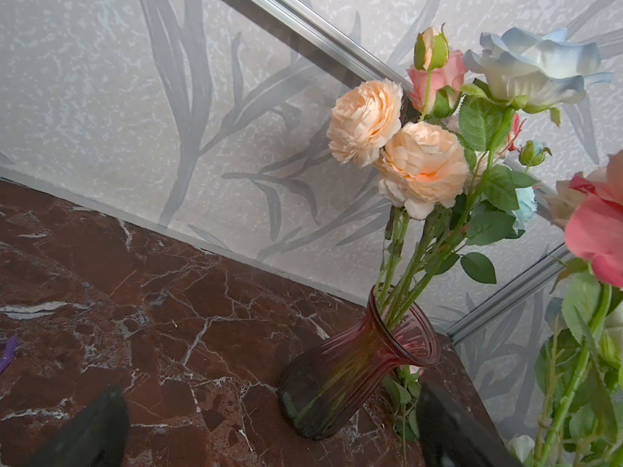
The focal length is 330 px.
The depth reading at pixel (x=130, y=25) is 15.2 inches.
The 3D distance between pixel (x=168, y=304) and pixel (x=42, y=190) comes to 10.2 inches.
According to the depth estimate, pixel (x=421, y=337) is 16.7 inches from the camera.
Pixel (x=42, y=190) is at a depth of 18.1 inches.
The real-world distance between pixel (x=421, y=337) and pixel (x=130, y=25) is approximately 20.4 inches.
